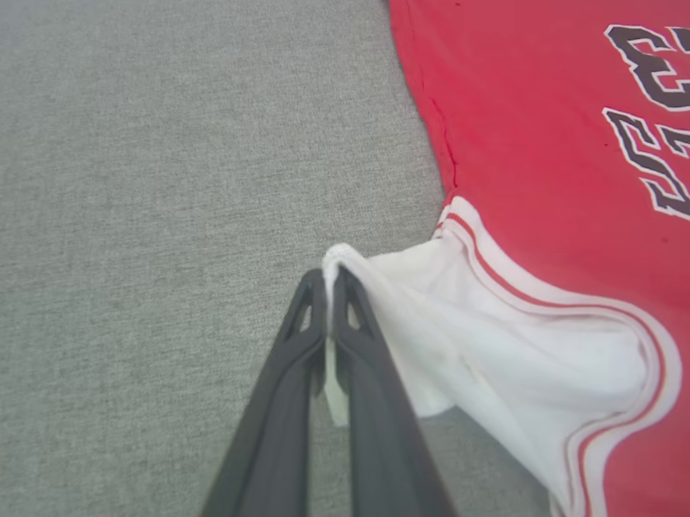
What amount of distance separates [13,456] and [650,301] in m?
0.25

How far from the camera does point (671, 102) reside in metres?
0.21

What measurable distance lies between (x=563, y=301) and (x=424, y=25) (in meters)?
0.19

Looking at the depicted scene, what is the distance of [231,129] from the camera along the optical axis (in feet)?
0.63

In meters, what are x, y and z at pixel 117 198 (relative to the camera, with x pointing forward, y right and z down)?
(0.174, -0.105, -0.028)

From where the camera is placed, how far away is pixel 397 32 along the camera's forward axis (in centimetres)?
23.4

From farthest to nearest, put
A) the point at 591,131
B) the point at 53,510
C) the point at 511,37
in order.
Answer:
1. the point at 511,37
2. the point at 591,131
3. the point at 53,510

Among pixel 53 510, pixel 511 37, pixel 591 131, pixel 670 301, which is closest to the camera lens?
pixel 53 510

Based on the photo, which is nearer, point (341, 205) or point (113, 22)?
point (341, 205)

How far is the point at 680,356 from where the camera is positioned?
0.477 ft

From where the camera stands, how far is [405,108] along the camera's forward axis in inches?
7.93

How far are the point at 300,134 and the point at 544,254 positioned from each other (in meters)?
0.13

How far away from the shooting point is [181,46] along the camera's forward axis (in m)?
0.23

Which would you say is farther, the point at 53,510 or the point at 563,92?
the point at 563,92

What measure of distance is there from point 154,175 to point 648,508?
239 millimetres

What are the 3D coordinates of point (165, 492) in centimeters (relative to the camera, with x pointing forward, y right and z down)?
(12.8, -6.1, 8.0)

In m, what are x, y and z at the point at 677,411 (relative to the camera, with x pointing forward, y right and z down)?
(0.138, 0.126, 0.058)

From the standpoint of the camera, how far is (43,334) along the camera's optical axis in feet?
0.48

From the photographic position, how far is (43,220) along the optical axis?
16.9 cm

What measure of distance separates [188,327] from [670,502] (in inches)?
7.27

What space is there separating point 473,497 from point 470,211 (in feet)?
0.37

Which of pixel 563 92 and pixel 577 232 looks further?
pixel 563 92

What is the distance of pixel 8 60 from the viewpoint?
0.23 metres
